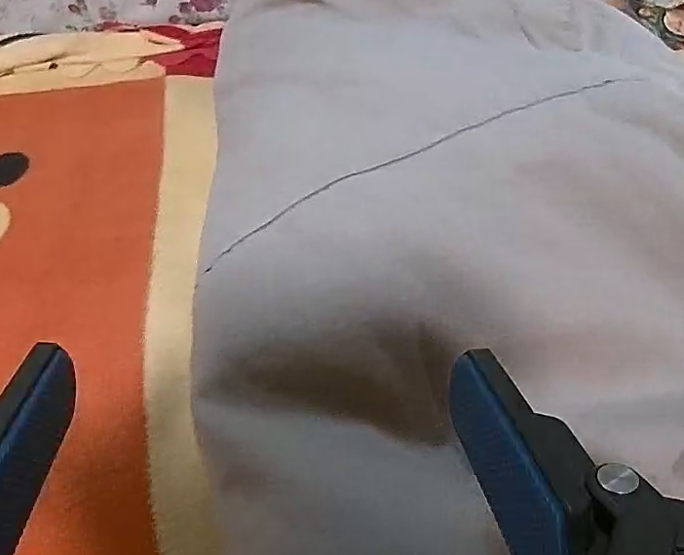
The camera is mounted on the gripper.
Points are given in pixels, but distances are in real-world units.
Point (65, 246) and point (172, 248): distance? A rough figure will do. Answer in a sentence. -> The distance separating point (65, 246) and point (172, 248) is roughly 5 centimetres.
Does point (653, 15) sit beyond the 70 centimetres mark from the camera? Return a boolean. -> False
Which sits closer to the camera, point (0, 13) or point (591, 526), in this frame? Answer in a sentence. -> Comparing point (0, 13) with point (591, 526), the nearer to the camera is point (591, 526).
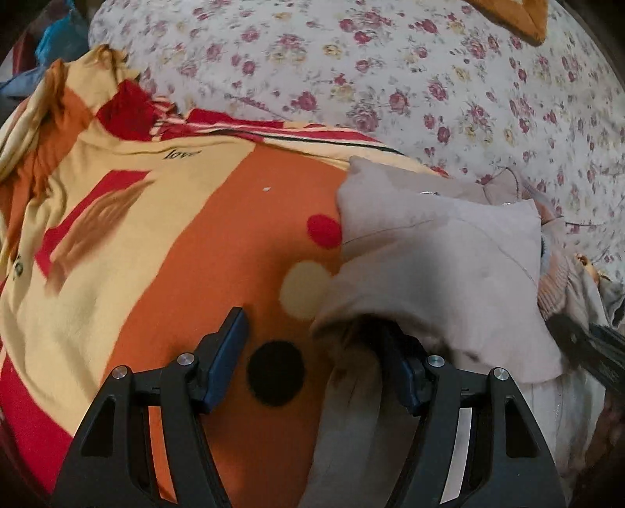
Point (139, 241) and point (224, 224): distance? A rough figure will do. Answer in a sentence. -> The distance separating point (139, 241) and point (224, 224) is roughly 6 centimetres.
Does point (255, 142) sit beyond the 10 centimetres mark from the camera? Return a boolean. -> True
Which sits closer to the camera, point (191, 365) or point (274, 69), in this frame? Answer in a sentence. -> Comparing point (191, 365) with point (274, 69), the nearer to the camera is point (191, 365).
